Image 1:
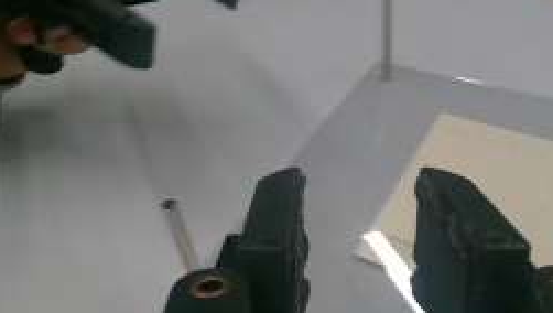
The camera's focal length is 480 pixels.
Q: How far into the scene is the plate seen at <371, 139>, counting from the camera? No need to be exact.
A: about 303 millimetres
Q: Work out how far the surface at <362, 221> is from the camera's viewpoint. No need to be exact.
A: about 253 millimetres
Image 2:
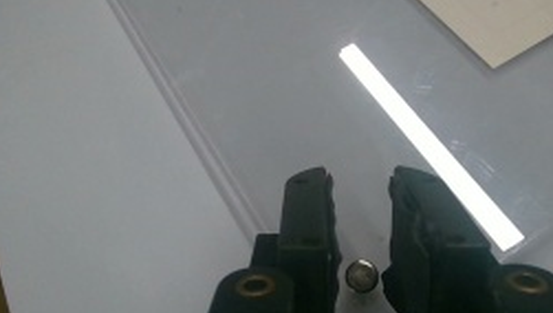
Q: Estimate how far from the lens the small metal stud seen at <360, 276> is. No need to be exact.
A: about 102 millimetres
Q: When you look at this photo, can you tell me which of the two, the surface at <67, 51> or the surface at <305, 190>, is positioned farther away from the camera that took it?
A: the surface at <67, 51>
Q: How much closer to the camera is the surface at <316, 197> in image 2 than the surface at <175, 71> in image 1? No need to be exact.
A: 304 millimetres
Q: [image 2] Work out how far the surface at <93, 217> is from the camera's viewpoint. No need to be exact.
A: about 147 millimetres
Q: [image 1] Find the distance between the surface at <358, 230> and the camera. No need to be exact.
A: about 248 millimetres
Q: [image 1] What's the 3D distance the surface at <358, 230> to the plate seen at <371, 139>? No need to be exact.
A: about 76 millimetres
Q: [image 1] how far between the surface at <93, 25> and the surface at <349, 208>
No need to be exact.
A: about 152 millimetres
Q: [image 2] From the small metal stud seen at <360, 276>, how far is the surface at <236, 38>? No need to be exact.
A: about 104 millimetres
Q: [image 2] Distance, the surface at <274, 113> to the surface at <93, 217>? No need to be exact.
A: about 63 millimetres
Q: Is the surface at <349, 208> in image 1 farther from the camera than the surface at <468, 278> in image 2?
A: yes
